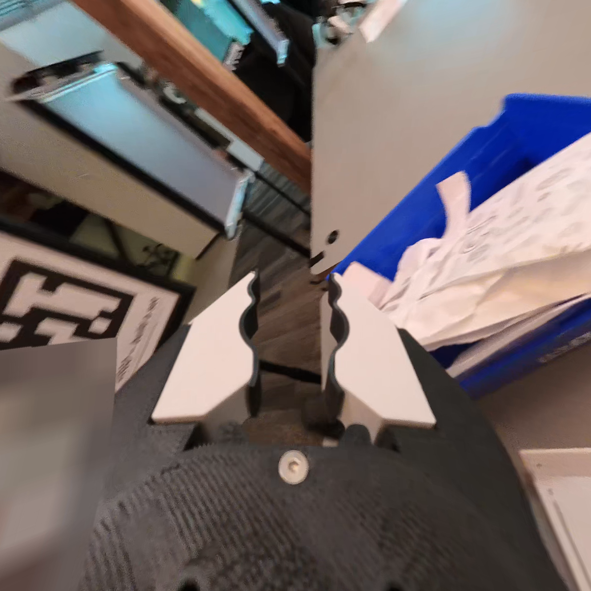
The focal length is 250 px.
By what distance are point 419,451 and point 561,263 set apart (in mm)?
185

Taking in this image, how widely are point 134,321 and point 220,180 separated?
0.324 meters

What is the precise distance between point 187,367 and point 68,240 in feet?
1.401

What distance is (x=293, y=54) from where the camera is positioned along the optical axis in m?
1.390

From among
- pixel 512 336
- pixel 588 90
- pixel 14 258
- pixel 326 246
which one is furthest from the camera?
pixel 326 246

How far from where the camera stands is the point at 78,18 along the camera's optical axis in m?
3.032

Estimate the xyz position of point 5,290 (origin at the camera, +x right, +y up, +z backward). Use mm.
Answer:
(-391, 7, -335)

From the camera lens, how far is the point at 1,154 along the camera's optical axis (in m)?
3.421

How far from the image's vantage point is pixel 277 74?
1507mm

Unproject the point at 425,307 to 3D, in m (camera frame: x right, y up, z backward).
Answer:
(0.115, -0.010, -0.220)

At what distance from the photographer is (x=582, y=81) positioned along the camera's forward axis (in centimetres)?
27.8

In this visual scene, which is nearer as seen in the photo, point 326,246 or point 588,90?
point 588,90

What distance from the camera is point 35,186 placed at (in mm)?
4176

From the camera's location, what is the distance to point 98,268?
0.390 metres

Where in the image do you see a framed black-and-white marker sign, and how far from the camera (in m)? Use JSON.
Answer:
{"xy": [64, 307], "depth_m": 0.373}

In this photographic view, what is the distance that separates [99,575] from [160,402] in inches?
1.26

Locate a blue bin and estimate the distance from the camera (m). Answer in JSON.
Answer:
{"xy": [473, 166], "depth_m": 0.292}

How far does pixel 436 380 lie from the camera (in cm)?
7.2

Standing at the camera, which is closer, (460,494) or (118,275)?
(460,494)
